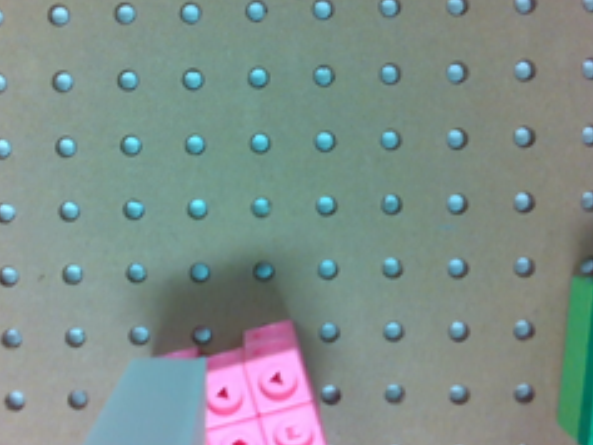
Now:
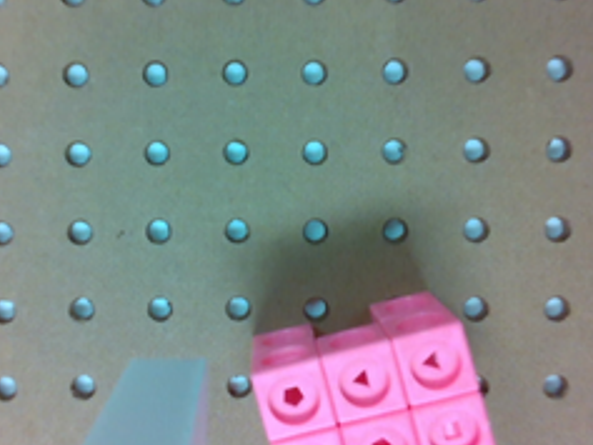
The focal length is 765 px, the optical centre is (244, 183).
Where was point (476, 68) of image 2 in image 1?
[326, 139]
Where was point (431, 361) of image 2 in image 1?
[276, 378]
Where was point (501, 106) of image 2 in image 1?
[346, 170]
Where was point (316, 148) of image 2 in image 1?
[199, 205]
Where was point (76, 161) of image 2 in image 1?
[3, 218]
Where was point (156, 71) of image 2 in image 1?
[66, 144]
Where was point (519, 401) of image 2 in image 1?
[365, 405]
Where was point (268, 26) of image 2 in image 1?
[157, 107]
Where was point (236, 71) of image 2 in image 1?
[132, 143]
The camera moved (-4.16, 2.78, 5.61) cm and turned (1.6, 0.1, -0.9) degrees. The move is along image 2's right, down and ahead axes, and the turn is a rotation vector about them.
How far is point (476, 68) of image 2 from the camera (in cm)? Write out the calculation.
Match in image 1: (326, 139)
Lens distortion: small
Without the rotation = (326, 139) rotated by (-1.6, -0.1, 0.9) degrees = (325, 162)
Parallax in x = 325 - 476 = -151 px
Pixels from centre = 325 - 244 = 81 px
Depth = (focal length * move right - pixels from centre * move ahead) / parallax = (765 * (-4.16) - 81 * 5.61) / (-151) = (-3182.4 - 454.41) / (-151) = -3636.81 / (-151) = 24.1 cm
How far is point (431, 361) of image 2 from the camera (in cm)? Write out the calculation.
Match in image 1: (276, 378)
Lens distortion: small
Without the rotation = (276, 378) rotated by (-1.6, -0.1, 0.9) degrees = (272, 401)
Parallax in x = 272 - 431 = -159 px
Pixels from centre = 272 - 244 = 28 px
Depth = (focal length * move right - pixels from centre * move ahead) / parallax = (765 * (-4.16) - 28 * 5.61) / (-159) = (-3182.4 - 157.08) / (-159) = -3339.48 / (-159) = 21.0 cm
